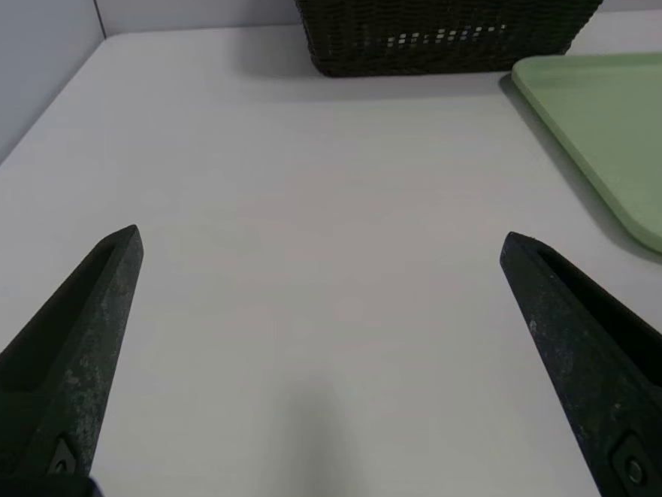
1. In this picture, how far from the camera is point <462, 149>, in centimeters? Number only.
36.9
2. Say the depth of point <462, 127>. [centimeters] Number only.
39.4
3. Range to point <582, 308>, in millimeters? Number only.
98
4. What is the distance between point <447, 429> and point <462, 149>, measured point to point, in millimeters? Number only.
227
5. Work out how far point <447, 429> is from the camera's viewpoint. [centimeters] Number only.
20.4
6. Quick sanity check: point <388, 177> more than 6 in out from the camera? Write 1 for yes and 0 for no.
1
